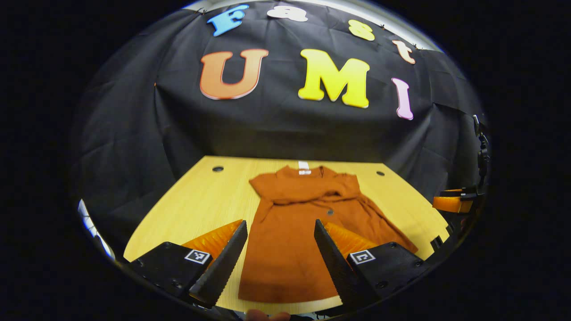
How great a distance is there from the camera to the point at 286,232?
0.31m

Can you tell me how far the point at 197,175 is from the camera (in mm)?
511

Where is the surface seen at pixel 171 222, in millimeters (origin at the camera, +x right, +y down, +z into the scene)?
(-312, 182, 271)

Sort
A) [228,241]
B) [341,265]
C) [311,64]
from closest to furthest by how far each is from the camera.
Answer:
1. [341,265]
2. [228,241]
3. [311,64]

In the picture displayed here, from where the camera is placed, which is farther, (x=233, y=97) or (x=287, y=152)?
(x=287, y=152)

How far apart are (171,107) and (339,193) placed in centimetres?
85.7

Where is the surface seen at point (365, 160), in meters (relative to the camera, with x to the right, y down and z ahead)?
(0.471, -0.027, 0.736)

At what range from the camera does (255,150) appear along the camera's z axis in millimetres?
670

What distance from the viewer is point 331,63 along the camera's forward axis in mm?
463

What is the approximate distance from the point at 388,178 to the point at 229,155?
0.85 meters

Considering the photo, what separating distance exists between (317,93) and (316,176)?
0.41 metres

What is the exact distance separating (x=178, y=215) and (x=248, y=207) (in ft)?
0.72

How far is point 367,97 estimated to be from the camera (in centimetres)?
53.8

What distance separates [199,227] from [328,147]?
0.65 meters

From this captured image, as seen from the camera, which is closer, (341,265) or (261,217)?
(341,265)

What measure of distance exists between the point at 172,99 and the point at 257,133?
493mm

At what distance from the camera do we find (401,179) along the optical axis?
61.6 centimetres

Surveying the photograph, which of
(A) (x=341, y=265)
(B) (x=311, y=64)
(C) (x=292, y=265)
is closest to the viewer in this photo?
(A) (x=341, y=265)

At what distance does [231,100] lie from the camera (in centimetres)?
52.3

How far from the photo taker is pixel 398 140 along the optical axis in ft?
2.19

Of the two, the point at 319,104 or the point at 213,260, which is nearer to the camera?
the point at 213,260

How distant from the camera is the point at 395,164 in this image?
758 millimetres

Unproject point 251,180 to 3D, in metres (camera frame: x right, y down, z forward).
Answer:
(-0.119, 0.067, 0.498)
